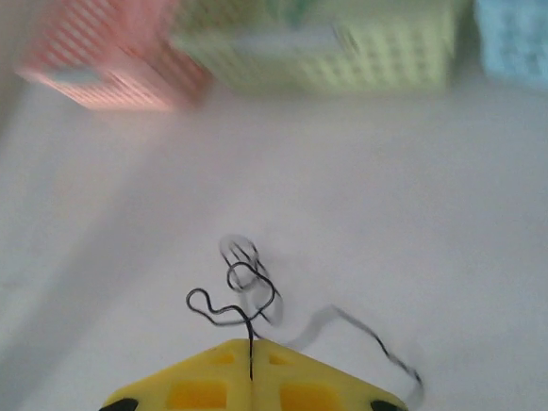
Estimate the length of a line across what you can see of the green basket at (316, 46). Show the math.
True size ≈ 19.8 cm
Edge pixels: (175, 46), (455, 46)
Size in pixels = 455 - 175 = 280 px
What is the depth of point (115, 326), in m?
0.345
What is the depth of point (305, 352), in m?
0.256
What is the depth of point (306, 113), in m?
0.315
